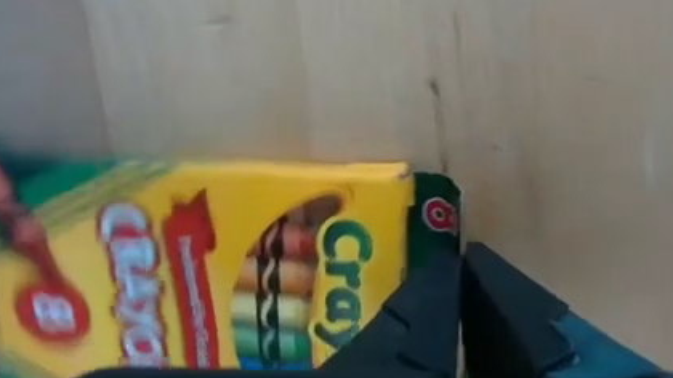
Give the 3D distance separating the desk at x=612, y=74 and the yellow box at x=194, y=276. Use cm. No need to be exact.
9
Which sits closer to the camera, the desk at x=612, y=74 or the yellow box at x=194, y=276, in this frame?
desk
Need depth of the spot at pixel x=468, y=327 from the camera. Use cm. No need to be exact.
9
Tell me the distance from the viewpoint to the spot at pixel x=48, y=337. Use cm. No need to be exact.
13
